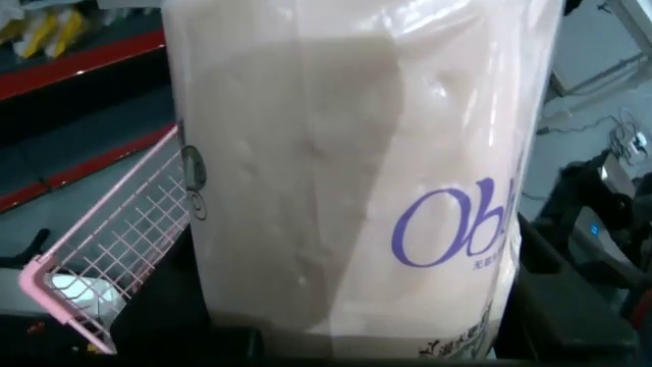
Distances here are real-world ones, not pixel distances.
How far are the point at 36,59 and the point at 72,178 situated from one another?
1.439 ft

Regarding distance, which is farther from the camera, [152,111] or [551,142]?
[551,142]

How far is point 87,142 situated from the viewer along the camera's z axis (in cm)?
99.9

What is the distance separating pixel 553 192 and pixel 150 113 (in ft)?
6.313

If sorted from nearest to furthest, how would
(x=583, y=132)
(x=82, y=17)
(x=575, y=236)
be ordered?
1. (x=82, y=17)
2. (x=575, y=236)
3. (x=583, y=132)

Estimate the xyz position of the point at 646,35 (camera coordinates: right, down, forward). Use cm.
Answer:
(112.5, -51.6, 115.3)

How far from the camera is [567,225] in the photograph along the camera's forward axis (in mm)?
1456

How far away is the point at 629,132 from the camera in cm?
219.0

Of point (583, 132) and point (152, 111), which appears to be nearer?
point (152, 111)

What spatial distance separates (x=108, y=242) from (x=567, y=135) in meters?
2.328

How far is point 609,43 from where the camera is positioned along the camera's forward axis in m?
2.323

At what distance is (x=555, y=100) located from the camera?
1931mm

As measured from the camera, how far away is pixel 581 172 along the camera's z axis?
1.676 m

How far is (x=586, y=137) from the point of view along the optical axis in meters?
2.006

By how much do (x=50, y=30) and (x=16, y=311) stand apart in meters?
0.607

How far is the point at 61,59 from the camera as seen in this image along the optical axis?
674mm

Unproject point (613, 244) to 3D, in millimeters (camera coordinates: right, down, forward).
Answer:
(1270, 263, 1441)

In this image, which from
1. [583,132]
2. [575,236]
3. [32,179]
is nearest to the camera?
[32,179]

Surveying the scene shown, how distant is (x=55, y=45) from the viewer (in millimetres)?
655

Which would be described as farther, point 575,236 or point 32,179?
point 575,236

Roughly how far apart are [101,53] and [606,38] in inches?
119.40

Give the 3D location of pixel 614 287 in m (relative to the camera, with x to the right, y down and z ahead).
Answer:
(1.336, 0.475, 1.511)

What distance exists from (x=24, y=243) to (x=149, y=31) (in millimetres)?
728
